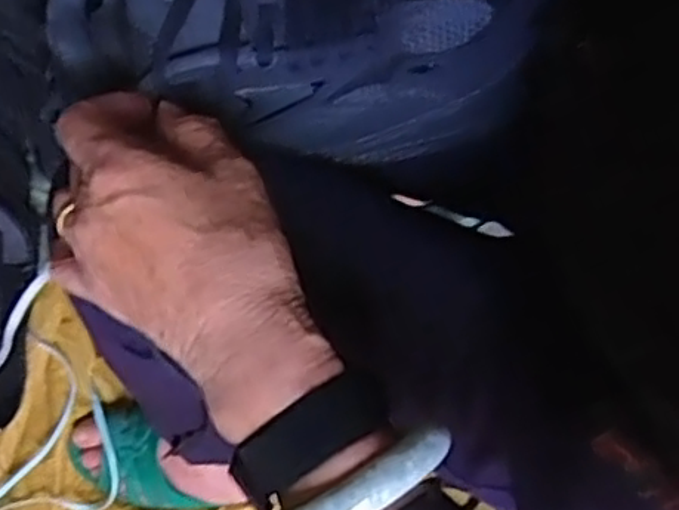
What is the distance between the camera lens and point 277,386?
0.974ft

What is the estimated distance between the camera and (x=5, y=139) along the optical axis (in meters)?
0.786

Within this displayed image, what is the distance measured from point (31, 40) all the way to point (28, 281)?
0.750 feet

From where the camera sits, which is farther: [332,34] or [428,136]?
[428,136]

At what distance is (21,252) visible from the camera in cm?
78.8

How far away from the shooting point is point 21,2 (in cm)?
79.7

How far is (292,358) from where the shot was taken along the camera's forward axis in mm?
300

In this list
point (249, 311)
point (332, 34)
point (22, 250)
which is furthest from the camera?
point (22, 250)

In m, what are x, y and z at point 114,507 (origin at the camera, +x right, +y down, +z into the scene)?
(-0.219, 0.247, 0.838)

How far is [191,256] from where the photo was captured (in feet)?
1.027

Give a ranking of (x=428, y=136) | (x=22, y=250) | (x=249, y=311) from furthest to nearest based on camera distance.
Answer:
1. (x=22, y=250)
2. (x=428, y=136)
3. (x=249, y=311)

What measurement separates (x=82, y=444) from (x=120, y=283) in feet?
1.858

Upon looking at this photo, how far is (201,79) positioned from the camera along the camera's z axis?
382mm

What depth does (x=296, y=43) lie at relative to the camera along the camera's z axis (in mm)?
391

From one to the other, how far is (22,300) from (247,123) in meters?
0.444

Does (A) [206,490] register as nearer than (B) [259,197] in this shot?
No

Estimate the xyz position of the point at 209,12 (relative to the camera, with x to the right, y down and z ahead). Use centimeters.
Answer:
(-5.9, -11.0, 38.4)

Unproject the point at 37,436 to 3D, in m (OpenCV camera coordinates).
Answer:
(-0.300, 0.181, 0.849)

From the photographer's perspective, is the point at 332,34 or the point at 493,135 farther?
the point at 493,135

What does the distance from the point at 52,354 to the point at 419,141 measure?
0.537 meters

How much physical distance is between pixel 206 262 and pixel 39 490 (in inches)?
24.71

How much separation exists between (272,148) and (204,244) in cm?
13.7

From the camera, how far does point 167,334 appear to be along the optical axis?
1.081 feet
